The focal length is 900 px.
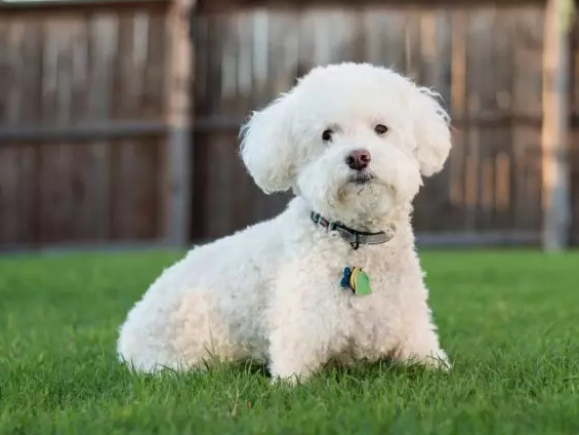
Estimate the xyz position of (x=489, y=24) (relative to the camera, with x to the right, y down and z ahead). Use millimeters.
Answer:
(2203, -2130, 9905)

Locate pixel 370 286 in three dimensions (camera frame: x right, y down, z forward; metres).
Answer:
(0.28, 0.24, 3.16)

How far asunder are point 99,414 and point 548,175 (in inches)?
312

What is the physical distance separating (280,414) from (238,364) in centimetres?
107

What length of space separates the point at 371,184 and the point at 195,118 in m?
7.34

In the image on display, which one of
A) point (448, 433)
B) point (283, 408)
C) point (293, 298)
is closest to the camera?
point (448, 433)

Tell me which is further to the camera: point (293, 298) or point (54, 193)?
point (54, 193)

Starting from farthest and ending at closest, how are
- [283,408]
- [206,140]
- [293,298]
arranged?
[206,140] > [293,298] > [283,408]

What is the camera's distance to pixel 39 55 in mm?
10578

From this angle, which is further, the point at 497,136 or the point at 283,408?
the point at 497,136

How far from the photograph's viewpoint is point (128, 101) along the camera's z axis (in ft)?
34.0

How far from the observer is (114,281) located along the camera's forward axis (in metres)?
6.99

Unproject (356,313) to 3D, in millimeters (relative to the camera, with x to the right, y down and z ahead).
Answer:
(231, 333, 3128)

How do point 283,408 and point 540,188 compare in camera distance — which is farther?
point 540,188

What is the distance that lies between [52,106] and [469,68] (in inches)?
189

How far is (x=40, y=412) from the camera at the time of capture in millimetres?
2574

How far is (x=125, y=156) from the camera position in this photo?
1025 centimetres

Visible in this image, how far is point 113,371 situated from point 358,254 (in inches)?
40.0

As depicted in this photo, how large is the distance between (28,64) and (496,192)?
220 inches

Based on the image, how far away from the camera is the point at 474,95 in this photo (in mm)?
9830

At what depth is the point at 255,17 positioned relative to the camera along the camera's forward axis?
10.2m

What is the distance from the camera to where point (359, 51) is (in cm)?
999

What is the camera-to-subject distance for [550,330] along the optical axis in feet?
13.2
